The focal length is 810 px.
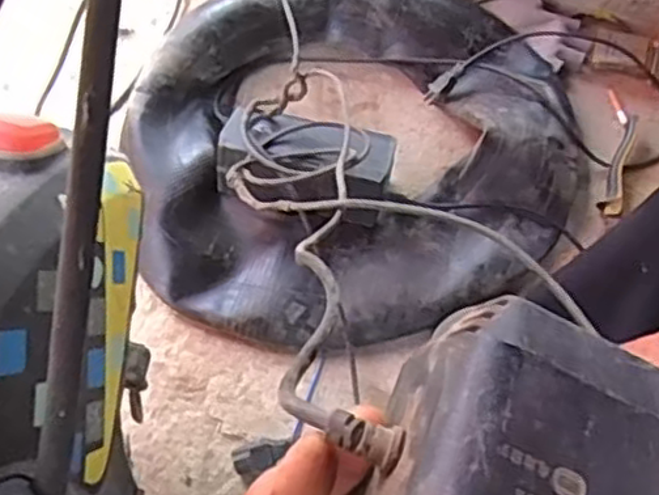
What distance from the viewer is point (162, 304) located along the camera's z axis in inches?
33.17

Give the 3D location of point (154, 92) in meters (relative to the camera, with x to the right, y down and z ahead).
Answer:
(-0.193, -0.172, 0.880)

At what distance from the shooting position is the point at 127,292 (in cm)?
52.9

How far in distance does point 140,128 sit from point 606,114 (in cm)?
53.7

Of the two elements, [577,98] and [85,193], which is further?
[577,98]

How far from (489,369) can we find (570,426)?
0.082 feet

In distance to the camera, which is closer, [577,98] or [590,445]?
[590,445]

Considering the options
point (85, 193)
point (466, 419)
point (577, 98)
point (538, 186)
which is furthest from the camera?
point (577, 98)

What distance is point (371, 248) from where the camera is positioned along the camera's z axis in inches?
33.50

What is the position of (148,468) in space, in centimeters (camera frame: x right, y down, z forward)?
(-16.8, 20.2, 78.6)

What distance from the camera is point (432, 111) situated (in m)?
0.94

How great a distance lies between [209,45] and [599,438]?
2.548ft

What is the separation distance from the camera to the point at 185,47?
2.922ft

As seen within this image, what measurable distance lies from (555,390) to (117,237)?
37.0cm

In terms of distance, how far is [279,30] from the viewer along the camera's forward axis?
3.079 ft

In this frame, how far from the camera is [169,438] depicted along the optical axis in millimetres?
794

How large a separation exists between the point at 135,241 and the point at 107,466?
0.456ft

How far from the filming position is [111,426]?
0.50 meters

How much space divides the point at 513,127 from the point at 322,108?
0.23 meters

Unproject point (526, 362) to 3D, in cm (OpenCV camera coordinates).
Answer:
(5.1, 2.9, 21.2)

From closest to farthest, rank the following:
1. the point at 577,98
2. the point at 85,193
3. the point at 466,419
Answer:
1. the point at 466,419
2. the point at 85,193
3. the point at 577,98

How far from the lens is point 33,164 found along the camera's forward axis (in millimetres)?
471

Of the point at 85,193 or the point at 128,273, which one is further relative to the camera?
the point at 128,273
